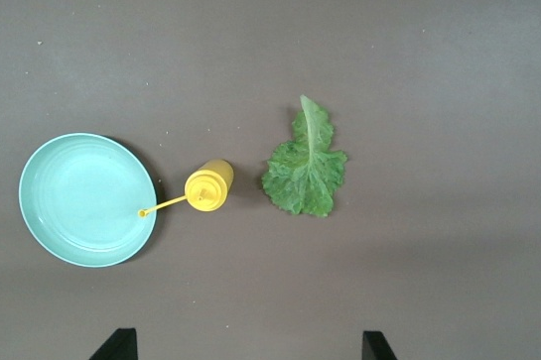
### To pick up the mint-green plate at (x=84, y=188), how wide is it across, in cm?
approx. 19.6 cm

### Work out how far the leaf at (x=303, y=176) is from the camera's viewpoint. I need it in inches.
approx. 21.6 in

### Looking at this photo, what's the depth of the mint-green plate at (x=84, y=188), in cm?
approx. 56.7 cm

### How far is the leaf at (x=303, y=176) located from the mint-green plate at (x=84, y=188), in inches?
approx. 12.7 in

